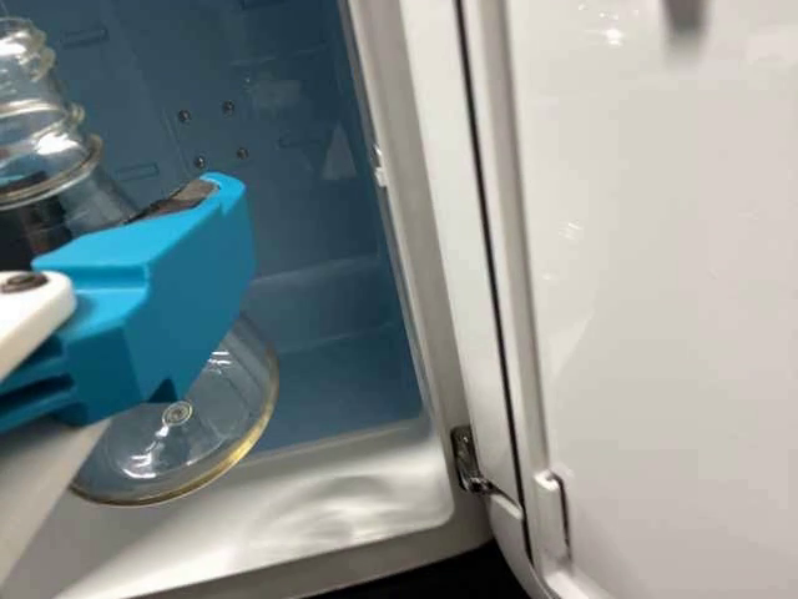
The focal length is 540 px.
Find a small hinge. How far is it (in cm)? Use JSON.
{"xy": [471, 481], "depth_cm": 22.8}
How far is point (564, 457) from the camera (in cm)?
18.1
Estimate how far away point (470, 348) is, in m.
0.200
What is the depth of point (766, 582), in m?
0.127
